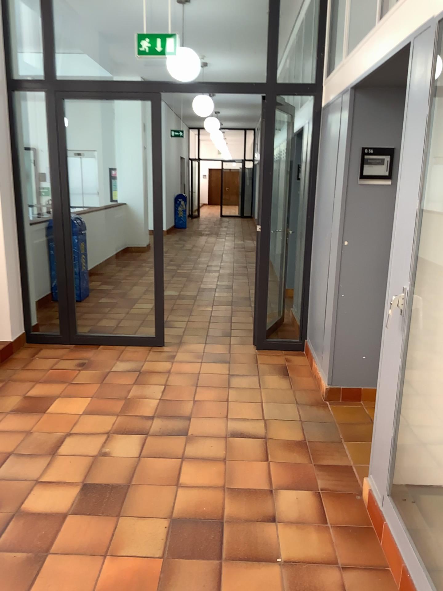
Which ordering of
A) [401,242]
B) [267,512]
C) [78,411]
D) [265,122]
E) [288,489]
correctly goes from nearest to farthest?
[401,242] < [267,512] < [288,489] < [78,411] < [265,122]

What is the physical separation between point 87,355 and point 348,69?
3.09m

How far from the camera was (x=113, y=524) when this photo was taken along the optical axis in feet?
7.44

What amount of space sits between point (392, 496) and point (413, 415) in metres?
0.41

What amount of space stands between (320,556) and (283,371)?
6.77ft

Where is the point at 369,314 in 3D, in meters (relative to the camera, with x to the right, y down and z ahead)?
(1.07, 0.18, 3.52)

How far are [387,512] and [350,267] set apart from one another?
171cm

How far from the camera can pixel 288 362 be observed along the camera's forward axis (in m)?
4.34

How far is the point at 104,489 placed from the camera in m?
2.52

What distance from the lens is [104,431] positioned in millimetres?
3090

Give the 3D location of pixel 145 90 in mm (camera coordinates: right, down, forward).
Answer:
(-638, -1688, 4160)

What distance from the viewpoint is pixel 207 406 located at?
3.48 m

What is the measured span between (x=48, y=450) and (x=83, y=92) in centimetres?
293

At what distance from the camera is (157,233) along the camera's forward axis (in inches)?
171

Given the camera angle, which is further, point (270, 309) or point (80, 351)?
point (270, 309)

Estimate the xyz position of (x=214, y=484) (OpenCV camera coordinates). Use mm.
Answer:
(-32, 1028, 2576)

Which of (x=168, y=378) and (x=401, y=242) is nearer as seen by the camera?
(x=401, y=242)

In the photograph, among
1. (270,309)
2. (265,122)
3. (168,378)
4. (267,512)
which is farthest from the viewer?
(270,309)

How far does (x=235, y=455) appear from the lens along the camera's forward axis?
287 centimetres

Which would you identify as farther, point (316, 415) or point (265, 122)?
point (265, 122)

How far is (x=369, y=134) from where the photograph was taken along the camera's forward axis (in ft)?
10.6

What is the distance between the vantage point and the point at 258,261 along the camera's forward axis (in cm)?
459

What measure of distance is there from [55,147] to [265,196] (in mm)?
1919
